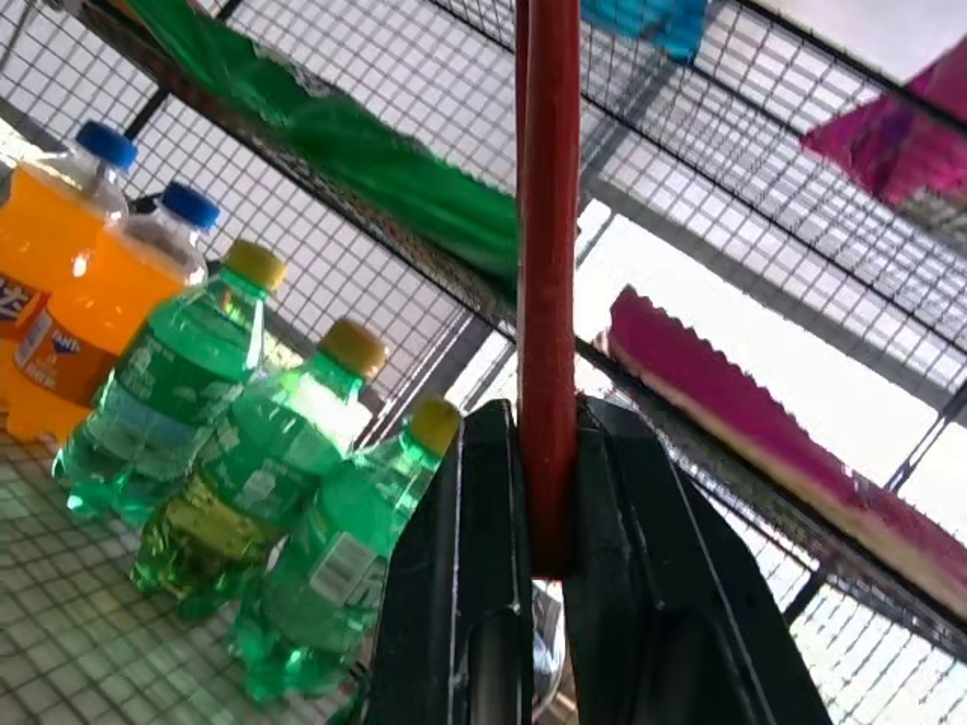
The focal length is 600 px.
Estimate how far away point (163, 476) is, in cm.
30.8
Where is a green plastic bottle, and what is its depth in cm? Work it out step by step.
Location: (192, 355)
Edge pixels: (84, 517), (266, 249)
Apparent size = √((266 − 84)² + (517 − 249)²) = 324 px
Real size ≈ 16.4 cm
Distance from the camera = focal length × real size ÷ apparent size = 600 × 16.4 ÷ 324 = 30.4 cm
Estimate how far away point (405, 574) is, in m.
0.06
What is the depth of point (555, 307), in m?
0.08
